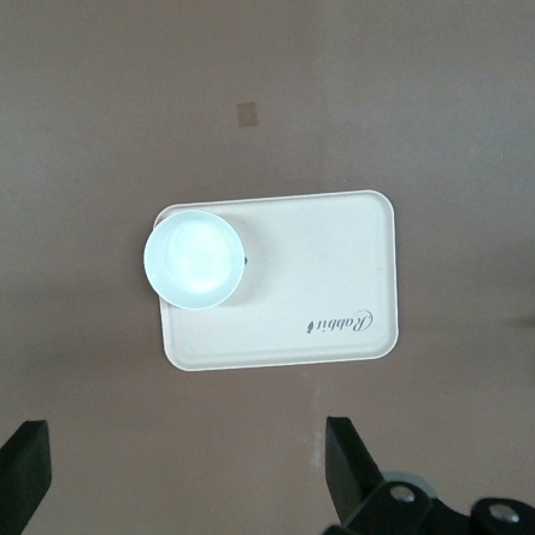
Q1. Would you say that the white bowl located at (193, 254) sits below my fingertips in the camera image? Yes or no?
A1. no

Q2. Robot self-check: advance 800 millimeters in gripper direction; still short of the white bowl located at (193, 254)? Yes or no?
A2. no

